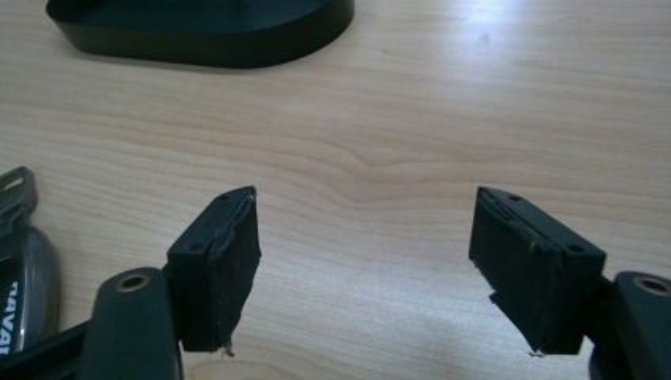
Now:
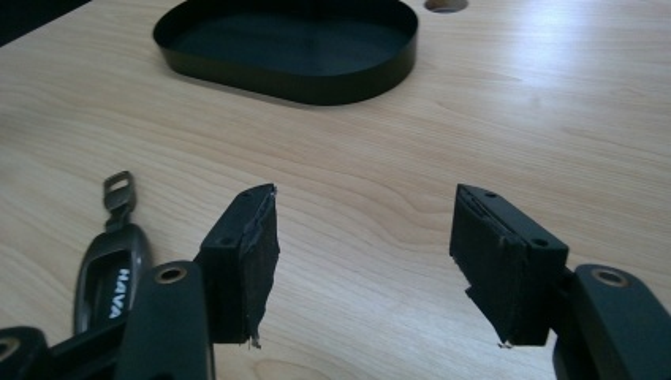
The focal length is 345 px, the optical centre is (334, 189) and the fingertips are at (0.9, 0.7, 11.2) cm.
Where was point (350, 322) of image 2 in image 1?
[303, 300]
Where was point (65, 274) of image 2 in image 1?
out of view
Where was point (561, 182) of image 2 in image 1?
[521, 116]
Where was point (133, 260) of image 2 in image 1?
[26, 269]
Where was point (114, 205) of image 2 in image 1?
[6, 206]
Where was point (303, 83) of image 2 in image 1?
[228, 43]
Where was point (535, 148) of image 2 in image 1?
[490, 84]
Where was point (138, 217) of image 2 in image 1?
[38, 218]
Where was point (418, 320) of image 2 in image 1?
[382, 286]
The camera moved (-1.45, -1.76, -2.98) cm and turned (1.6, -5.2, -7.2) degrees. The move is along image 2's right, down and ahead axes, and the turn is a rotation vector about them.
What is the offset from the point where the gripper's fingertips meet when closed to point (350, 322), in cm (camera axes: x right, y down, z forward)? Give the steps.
Same point in image 1: (303, 300)
Lens distortion: small
With the camera's turn undone = (303, 300) rotated by (-1.6, 5.2, 7.2) degrees = (320, 307)
Disparity in x = 320 − 350 = -30 px
Pixels from centre = 320 − 334 = -14 px
Depth = (focal length × move right − pixels from centre × move ahead) ÷ disparity = (345 × (-1.45) − (-14) × (-2.98)) ÷ (-30) = (-500.25 − 41.72) ÷ (-30) = -541.97 ÷ (-30) = 18.1 cm
Right of the camera = (x − centre x) × depth ÷ focal length = (350 − 334) × 18.1 ÷ 345 = 0.8 cm
Down from the camera = (y − centre y) × depth ÷ focal length = (322 − 189) × 18.1 ÷ 345 = 7.0 cm
From the fingertips = (right, down, depth) − fingertips = (0.8, 7.0, 18.1) − (0.9, 0.7, 11.2) = (-0.1, 6.3, 6.9) cm
Would the fingertips close on that exact spot? no
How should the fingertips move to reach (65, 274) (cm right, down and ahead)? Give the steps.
Same point in image 1: out of view, so can't triangulate
Estimated depth ≈ 21.9 cm
Right of the camera ≈ -17.3 cm
Down from the camera ≈ 5.5 cm
From the fingertips = (right, down, depth) − fingertips = (-17.3, 5.5, 21.9) − (0.9, 0.7, 11.2) = (-18.2, 4.8, 10.7) cm
Would the fingertips close on that exact spot? no
